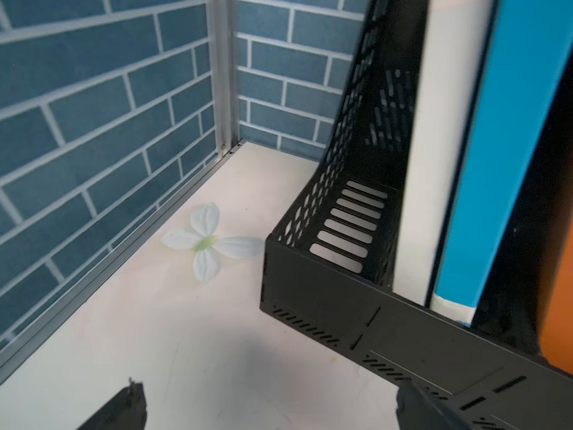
Which one is more in the foreground, point column 170, row 13 or point column 430, row 254?
It looks like point column 430, row 254 is nearer.
Please determine how far apart point column 19, row 403 and point column 572, row 399 are.
0.346 metres
Is point column 394, row 60 less than 0.53 metres away from where the picture was taken?
Yes.
Work out how much farther point column 165, row 371 lies from the camera than point column 538, row 398 does.
Estimated 0.046 metres.
How far away does point column 19, row 403 sit from the point where this was shot?
0.172 metres, roughly.
How far apart are point column 430, row 254 and point column 165, row 371 in real space, point to point?
About 0.205 metres apart.
From the camera, how far is point column 572, row 399?
It's 0.144 metres away.
